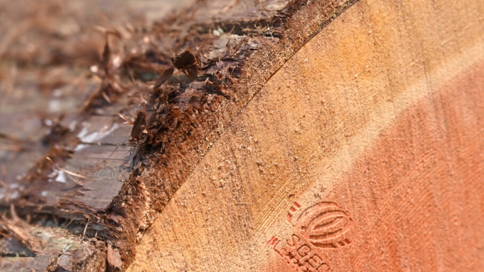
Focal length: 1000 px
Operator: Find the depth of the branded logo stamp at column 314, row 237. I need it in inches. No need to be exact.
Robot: around 14 inches
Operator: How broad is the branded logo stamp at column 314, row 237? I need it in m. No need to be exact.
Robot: around 0.03 metres
